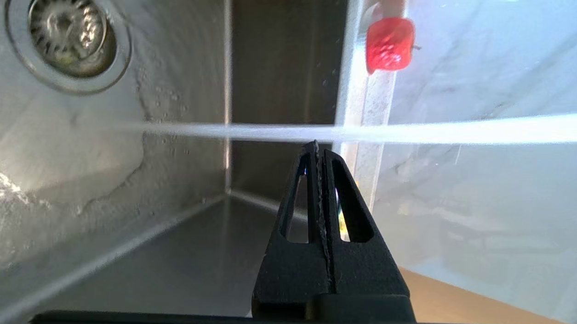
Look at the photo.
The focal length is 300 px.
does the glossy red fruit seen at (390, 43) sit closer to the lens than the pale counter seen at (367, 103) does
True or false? true
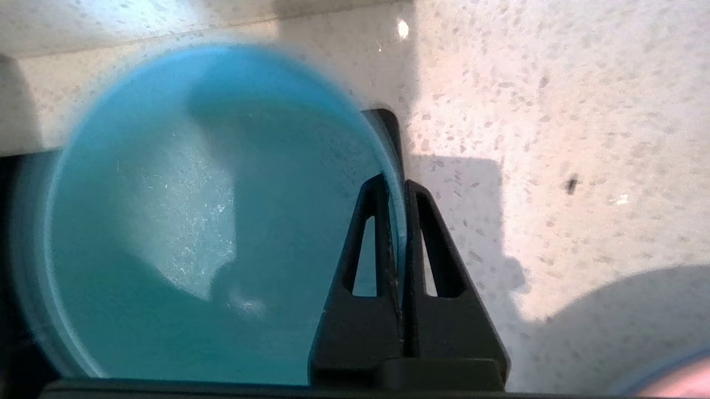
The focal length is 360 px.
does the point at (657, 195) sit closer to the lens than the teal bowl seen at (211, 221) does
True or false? true
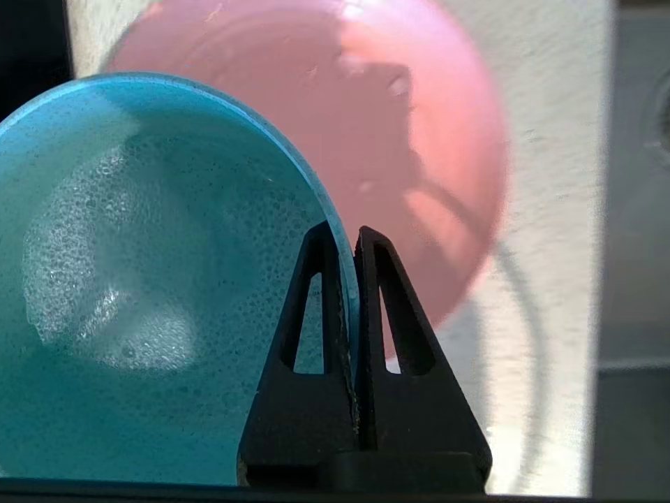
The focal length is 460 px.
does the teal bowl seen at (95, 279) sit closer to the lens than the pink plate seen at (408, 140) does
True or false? true
